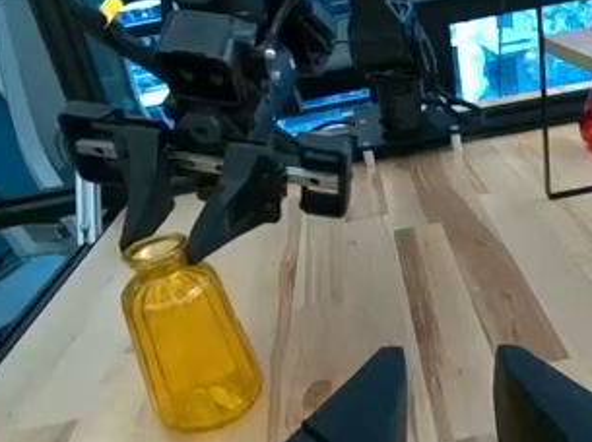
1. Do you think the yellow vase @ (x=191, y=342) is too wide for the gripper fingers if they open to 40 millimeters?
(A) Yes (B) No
(A)
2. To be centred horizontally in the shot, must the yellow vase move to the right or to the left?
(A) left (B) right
(B)
